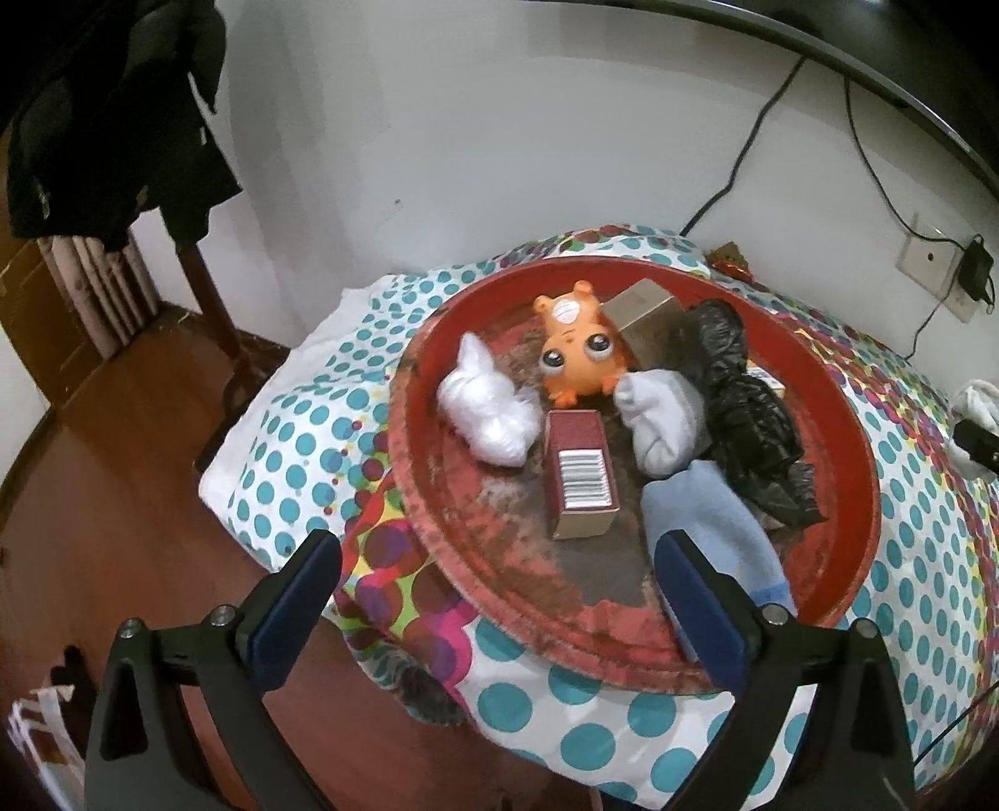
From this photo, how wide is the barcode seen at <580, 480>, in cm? about 2 centimetres
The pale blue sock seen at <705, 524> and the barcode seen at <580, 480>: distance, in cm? about 6 centimetres
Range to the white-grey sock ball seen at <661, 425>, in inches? about 7 inches
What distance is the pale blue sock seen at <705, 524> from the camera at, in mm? about 154 millimetres
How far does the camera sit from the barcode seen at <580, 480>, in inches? about 7 inches
